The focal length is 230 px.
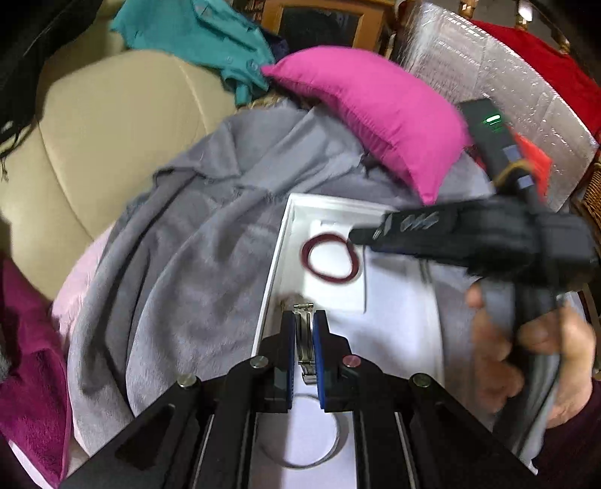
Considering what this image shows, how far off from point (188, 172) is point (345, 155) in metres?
0.271

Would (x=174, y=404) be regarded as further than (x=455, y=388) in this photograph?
No

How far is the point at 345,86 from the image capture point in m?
0.285

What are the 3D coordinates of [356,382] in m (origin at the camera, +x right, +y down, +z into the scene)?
(0.019, 0.041, 0.068)

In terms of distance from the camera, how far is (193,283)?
0.646 feet

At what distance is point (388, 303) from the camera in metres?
0.205

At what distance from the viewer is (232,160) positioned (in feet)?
1.037

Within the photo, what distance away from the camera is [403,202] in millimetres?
333

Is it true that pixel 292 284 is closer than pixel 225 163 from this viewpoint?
Yes

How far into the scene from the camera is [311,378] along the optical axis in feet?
0.389

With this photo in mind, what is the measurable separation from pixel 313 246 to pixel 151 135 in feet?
0.892

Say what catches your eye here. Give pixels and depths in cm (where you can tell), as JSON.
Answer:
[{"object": "silver metal link band", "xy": [305, 344]}, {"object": "beige sofa", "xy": [94, 149]}, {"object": "dark red bangle", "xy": [332, 277]}, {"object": "magenta towel", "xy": [29, 358]}, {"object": "white box", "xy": [280, 245], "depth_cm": 19.7}, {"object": "silver foil board", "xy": [506, 87]}]

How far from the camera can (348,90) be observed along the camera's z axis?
287mm

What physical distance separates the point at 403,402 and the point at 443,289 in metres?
0.224

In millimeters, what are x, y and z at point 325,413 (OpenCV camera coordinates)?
(19, 115, 143)

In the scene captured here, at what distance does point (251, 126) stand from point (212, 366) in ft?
1.157

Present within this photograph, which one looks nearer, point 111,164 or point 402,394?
point 402,394

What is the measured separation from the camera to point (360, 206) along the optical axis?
0.760 feet
